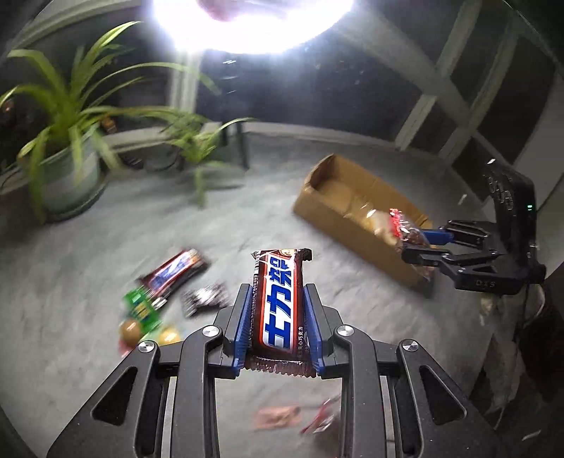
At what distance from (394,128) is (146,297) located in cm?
100.0

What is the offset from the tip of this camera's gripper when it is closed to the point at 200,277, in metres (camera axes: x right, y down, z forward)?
(-0.092, 0.017, 0.113)

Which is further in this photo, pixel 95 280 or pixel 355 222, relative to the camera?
pixel 355 222

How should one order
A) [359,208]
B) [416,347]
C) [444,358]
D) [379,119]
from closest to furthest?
[416,347]
[444,358]
[359,208]
[379,119]

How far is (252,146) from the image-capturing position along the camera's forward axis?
0.456 meters

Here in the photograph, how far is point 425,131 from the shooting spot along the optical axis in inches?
33.61

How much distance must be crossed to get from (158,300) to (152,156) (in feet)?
0.946

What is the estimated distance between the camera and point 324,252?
32.2 cm

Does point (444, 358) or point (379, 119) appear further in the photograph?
point (379, 119)

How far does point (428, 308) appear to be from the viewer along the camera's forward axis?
31.1 cm

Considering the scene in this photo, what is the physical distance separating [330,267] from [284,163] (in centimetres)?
24.8

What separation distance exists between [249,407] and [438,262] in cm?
23.7

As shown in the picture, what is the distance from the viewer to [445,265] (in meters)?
0.159

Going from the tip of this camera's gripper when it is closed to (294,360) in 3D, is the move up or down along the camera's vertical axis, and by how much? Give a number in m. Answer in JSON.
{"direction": "down", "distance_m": 0.021}

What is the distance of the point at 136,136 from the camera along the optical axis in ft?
1.171

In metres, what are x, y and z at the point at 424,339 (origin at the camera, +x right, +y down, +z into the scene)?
(0.242, 0.175, 0.266)

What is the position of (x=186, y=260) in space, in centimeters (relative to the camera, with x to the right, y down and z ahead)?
(-10.6, 3.2, 23.4)

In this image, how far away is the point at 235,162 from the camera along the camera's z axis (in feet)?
1.318

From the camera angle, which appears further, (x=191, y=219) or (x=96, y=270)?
(x=191, y=219)

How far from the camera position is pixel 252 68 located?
37.9cm

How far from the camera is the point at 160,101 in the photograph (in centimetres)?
34.3

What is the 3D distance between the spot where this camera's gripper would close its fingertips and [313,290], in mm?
28

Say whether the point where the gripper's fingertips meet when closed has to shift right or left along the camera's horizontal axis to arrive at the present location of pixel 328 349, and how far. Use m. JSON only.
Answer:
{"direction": "right", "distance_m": 0.019}

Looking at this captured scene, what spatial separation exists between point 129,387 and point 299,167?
462 mm

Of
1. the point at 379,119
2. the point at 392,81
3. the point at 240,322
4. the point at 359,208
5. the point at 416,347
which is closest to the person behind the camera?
the point at 416,347

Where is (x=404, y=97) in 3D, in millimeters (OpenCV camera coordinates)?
(493, -528, 613)

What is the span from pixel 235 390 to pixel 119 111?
384 mm
